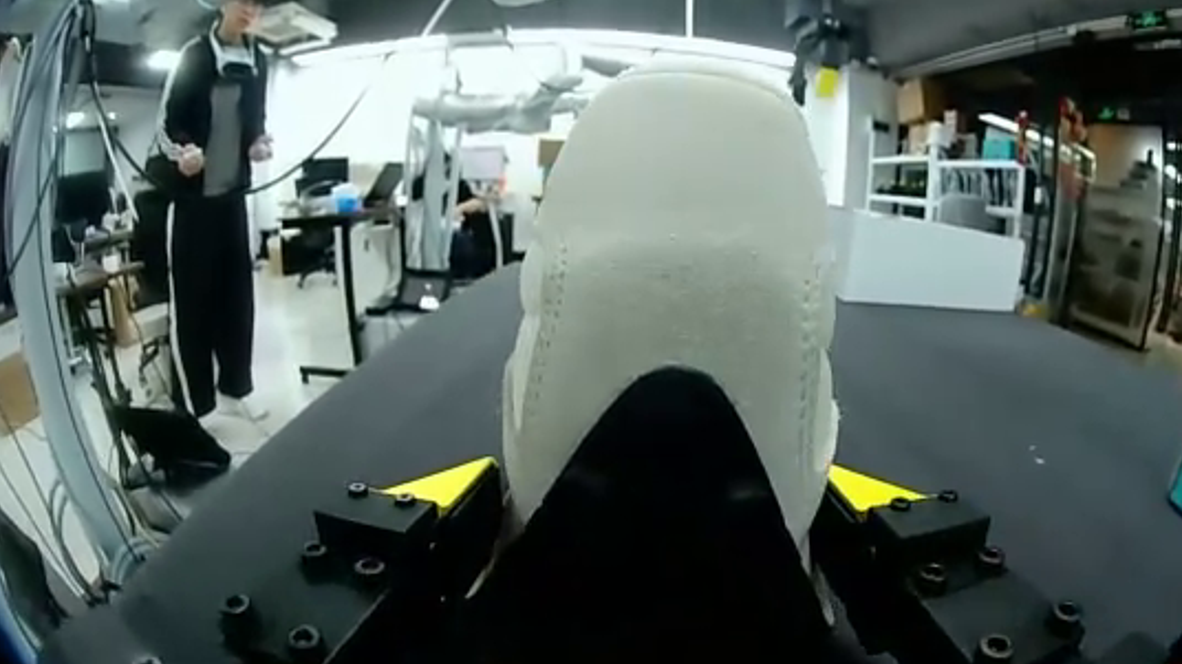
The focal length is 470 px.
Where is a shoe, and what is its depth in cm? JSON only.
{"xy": [693, 268], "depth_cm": 7.4}
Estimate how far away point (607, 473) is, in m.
0.071
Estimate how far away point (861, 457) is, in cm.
17.7
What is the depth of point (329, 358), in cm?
194.9
